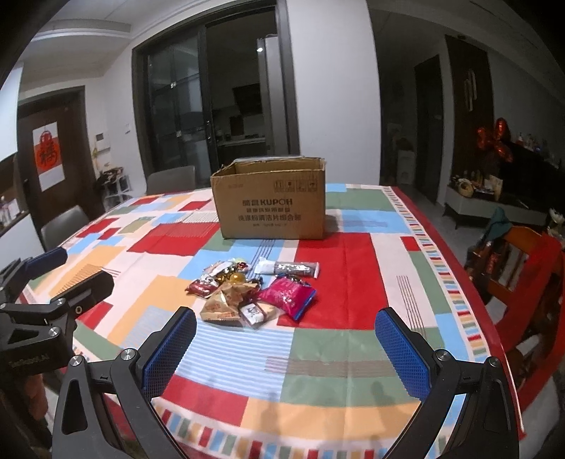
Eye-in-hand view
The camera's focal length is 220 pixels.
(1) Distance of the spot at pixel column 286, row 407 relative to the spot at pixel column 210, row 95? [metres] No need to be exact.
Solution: 2.01m
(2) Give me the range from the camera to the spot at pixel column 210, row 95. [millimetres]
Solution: 1451mm
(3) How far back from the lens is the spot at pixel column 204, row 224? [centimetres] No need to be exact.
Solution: 59cm
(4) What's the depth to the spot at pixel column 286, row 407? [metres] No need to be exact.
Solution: 0.18m
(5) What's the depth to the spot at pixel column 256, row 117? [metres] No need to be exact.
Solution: 3.47m
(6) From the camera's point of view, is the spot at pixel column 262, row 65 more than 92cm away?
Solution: Yes
